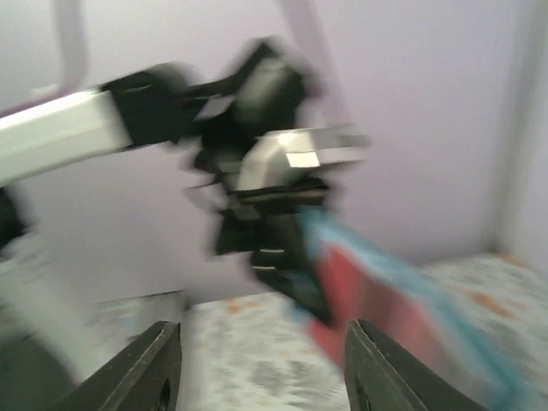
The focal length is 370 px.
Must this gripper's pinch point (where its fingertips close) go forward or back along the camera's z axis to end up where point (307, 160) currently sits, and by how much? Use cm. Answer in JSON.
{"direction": "forward", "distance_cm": 13.1}

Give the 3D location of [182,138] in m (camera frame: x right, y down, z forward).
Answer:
(-0.076, -0.056, 0.304)

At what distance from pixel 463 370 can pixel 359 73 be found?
590 mm

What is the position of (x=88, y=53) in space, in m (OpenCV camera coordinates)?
(-0.297, -0.243, 0.574)

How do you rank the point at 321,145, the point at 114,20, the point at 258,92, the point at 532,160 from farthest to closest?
the point at 532,160
the point at 114,20
the point at 258,92
the point at 321,145

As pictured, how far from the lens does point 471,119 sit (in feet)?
2.40

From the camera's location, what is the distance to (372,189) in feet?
2.50

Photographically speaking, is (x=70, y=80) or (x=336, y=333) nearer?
(x=336, y=333)

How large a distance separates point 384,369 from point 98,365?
1.486 ft

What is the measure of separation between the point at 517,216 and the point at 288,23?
24.77 inches

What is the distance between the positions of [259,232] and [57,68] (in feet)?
1.72

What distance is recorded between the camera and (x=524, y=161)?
29.97 inches

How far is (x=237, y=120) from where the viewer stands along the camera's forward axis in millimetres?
305

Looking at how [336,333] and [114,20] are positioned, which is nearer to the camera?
[336,333]

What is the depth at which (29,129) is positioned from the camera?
0.29m

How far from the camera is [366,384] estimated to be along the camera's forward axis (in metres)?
0.08

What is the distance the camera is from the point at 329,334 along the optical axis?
0.25 meters

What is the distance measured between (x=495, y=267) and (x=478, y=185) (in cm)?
17.8

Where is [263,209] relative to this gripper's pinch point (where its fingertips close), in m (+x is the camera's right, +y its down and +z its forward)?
(-0.006, -0.032, 0.155)

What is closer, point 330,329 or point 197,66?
point 330,329

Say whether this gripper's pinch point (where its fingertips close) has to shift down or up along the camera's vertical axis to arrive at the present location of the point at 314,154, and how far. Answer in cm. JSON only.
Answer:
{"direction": "up", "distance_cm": 6.5}

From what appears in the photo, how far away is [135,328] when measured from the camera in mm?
712

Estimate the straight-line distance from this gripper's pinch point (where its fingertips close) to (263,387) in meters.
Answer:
0.55

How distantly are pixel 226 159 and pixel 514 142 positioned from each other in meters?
0.70

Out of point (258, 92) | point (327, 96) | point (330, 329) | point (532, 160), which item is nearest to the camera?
point (330, 329)

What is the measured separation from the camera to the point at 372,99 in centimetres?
68.3

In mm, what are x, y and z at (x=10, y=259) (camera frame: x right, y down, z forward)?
(-268, 55, 359)
